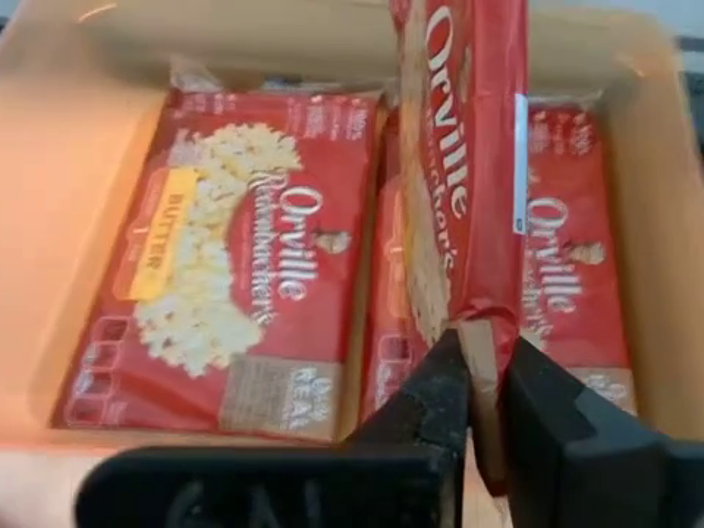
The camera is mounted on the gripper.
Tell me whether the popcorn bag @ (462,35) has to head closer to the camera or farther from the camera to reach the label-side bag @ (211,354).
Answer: farther
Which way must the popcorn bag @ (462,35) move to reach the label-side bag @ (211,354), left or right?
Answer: left
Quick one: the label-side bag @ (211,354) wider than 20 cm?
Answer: no
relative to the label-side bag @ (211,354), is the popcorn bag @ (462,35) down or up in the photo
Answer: up
